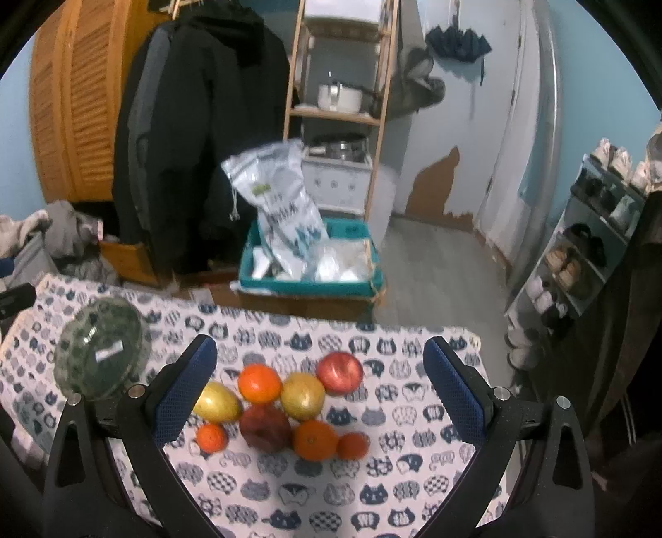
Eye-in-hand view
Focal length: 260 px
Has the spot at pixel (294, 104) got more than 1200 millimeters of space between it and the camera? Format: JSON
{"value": false}

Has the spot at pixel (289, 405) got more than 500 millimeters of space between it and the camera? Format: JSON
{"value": false}

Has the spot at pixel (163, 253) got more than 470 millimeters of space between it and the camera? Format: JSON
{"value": true}

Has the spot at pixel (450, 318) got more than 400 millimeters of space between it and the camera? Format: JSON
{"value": true}

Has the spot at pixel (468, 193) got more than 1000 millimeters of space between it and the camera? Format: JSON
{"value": true}

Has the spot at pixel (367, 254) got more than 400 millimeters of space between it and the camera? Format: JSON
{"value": true}

